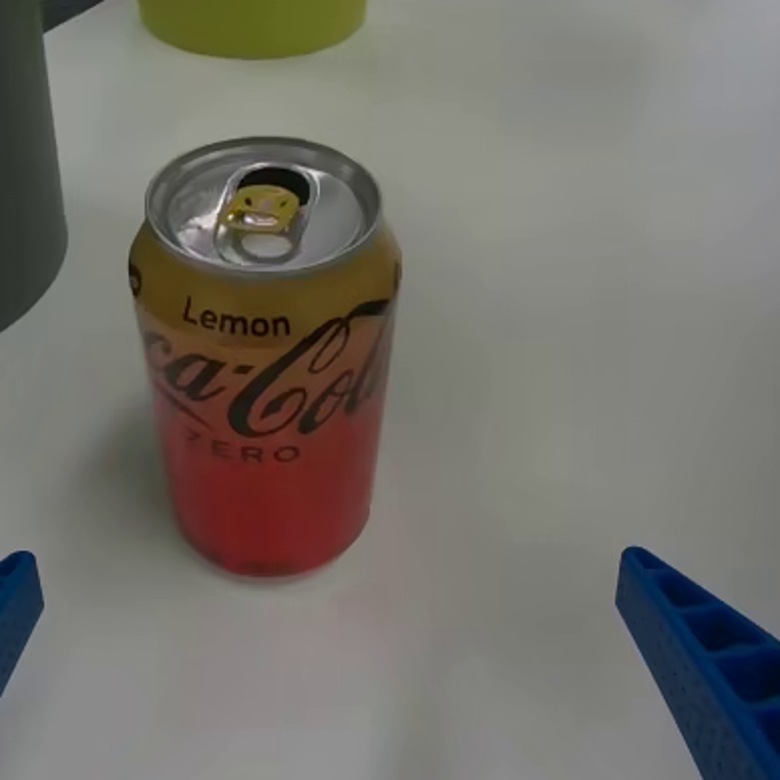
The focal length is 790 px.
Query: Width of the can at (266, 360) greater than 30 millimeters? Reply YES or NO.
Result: YES
